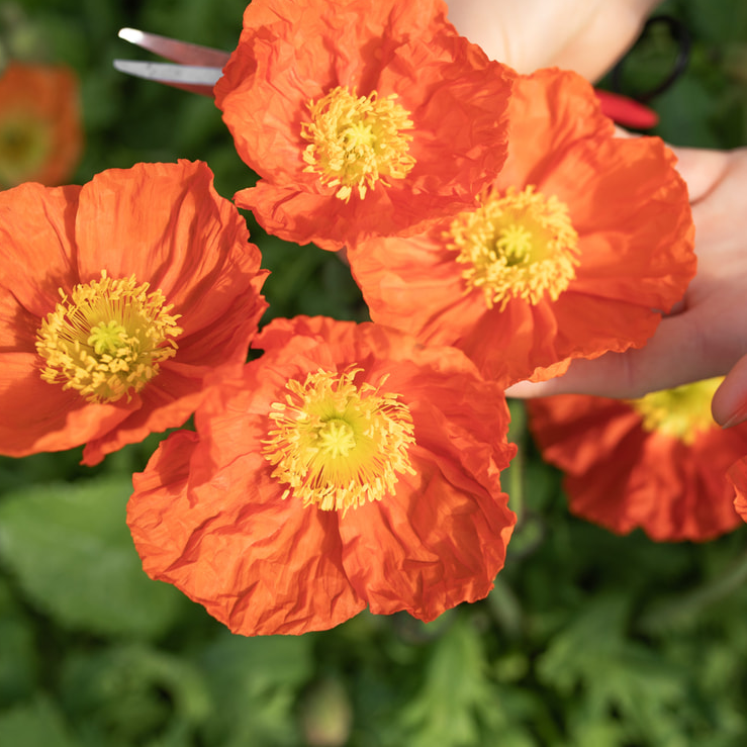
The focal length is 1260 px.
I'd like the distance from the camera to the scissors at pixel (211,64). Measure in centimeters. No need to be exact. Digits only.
41
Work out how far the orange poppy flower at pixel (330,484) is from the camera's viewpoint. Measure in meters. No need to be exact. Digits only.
0.34
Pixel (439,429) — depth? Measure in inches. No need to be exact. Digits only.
13
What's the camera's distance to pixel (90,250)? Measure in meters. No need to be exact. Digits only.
0.34
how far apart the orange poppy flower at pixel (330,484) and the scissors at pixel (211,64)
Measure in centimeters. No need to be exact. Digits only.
15
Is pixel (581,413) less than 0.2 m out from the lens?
No
